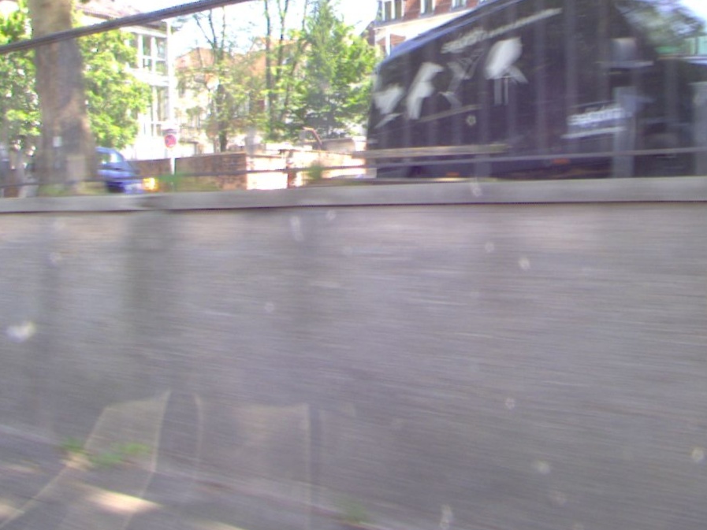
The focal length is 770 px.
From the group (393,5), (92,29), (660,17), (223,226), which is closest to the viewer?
(660,17)

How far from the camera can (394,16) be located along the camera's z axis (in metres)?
3.47

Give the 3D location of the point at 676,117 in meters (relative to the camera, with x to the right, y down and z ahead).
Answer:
(2.78, -1.21, 6.40)

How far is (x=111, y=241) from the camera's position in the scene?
14.8 ft

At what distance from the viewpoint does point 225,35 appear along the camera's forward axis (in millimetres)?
4098

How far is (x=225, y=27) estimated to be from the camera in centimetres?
410

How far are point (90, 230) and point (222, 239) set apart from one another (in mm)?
1068

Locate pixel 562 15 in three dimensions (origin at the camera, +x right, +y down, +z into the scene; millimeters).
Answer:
(822, -941, 2928)

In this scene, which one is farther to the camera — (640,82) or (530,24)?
(640,82)

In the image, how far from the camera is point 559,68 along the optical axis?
9.86 ft

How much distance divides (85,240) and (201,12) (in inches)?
57.1

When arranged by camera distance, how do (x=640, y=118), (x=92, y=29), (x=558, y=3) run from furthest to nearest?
(x=640, y=118) → (x=92, y=29) → (x=558, y=3)

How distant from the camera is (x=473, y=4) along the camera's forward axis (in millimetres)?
3232

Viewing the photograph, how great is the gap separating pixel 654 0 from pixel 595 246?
2.95ft

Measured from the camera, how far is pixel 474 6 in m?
3.24

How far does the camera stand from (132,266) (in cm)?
441

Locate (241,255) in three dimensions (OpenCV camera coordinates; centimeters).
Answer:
(-55, -5, 390)

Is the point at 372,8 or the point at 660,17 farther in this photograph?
the point at 372,8

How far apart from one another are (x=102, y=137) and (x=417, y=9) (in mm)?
2280

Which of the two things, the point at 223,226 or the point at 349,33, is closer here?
the point at 349,33

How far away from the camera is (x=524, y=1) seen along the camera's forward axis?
303 cm

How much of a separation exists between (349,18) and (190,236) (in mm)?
1386

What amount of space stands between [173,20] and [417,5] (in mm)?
1604
